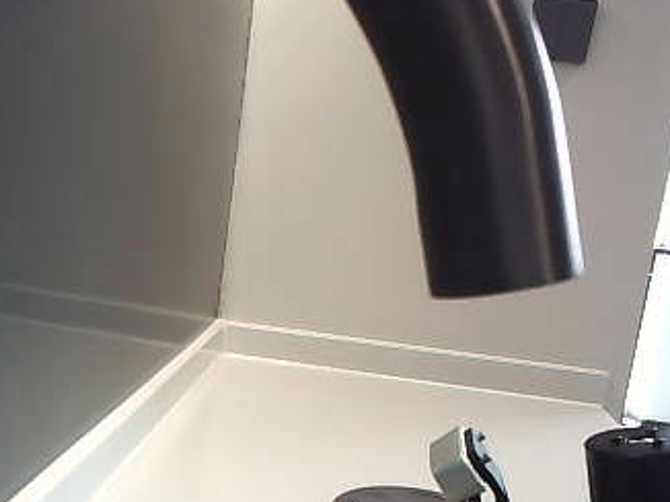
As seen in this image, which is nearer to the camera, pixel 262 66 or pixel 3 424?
pixel 3 424

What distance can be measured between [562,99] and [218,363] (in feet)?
1.95

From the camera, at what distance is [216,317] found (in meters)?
1.37

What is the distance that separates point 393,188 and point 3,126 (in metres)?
0.82

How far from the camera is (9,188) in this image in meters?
0.59

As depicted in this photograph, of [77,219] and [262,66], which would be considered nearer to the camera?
[77,219]

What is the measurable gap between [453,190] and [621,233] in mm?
1241

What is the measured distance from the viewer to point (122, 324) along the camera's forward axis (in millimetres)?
885

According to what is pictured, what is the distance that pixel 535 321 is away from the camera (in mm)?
1351

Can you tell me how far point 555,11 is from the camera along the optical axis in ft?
4.25

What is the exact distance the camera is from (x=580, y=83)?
4.284ft

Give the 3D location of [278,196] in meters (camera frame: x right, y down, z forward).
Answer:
(-0.082, -0.078, 1.349)

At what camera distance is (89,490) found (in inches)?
30.50

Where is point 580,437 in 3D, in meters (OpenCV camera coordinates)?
(0.306, 0.233, 1.175)

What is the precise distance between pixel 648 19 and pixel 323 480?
0.77m

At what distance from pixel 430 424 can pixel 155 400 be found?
0.35 metres

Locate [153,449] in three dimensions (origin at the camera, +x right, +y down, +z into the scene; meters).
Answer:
(-0.188, 0.205, 0.941)

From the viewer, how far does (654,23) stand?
128.9 cm

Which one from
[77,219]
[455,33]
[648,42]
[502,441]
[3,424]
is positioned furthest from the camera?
[648,42]

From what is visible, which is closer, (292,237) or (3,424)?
(3,424)

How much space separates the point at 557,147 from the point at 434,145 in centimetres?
1.9

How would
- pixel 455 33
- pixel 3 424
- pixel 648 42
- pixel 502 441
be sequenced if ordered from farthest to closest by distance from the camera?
pixel 648 42, pixel 502 441, pixel 3 424, pixel 455 33

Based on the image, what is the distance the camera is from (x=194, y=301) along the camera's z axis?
1.20 metres
